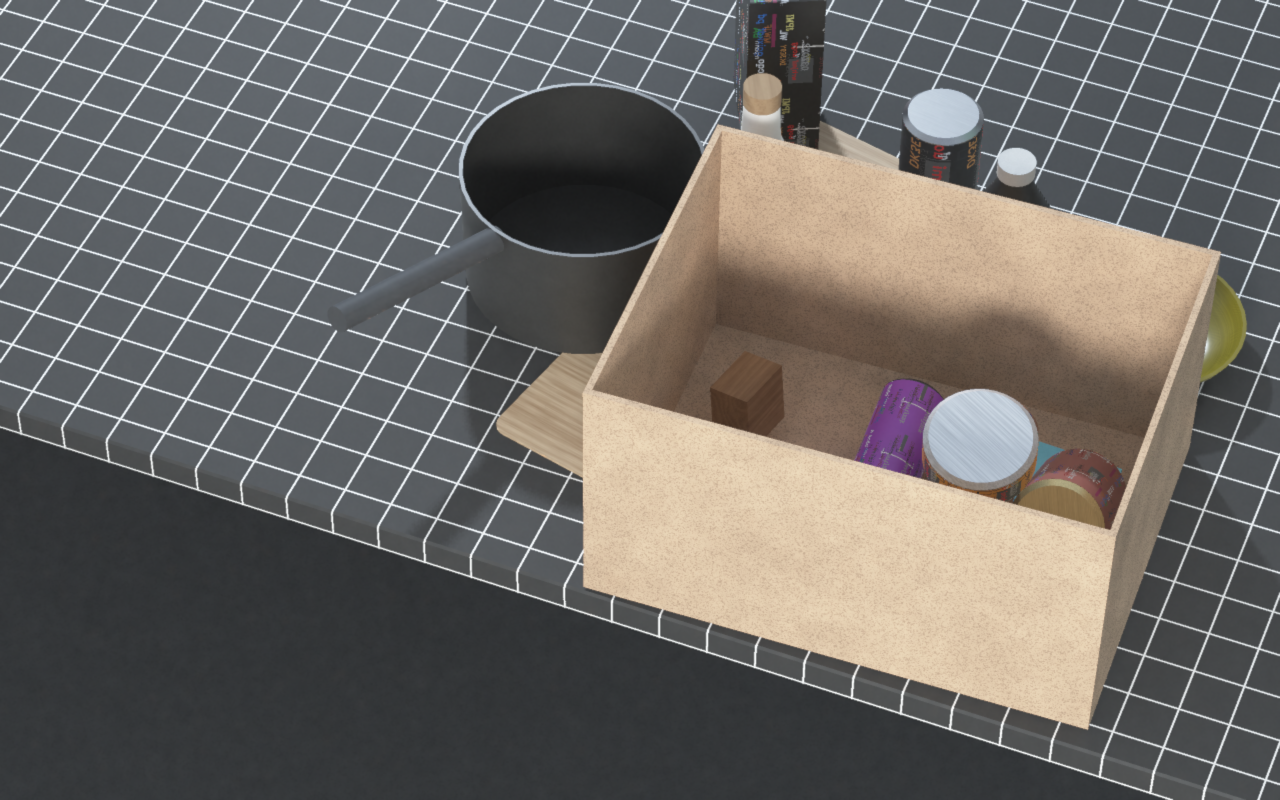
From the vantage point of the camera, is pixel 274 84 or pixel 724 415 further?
pixel 274 84

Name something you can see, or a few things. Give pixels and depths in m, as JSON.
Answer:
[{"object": "can", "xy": [980, 444], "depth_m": 2.965}]

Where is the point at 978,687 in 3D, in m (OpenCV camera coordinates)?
(0.253, 0.215, 3.009)

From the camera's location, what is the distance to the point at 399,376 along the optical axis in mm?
3238

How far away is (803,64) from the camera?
3336mm

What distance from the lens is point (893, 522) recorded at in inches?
114.53

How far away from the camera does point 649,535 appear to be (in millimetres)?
3017

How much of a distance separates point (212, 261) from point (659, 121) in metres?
0.39

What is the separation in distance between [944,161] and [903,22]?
297mm

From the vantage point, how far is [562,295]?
126.09 inches

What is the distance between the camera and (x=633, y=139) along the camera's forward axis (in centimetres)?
333.0

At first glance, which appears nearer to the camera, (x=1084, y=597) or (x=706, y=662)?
(x=1084, y=597)

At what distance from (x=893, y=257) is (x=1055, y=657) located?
1.222 ft

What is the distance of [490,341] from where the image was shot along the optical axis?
326.5cm

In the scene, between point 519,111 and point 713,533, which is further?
point 519,111

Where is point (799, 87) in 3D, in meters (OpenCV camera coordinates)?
(0.133, -0.260, 3.355)

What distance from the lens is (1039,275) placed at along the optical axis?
3105 millimetres

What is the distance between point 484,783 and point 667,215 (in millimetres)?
665
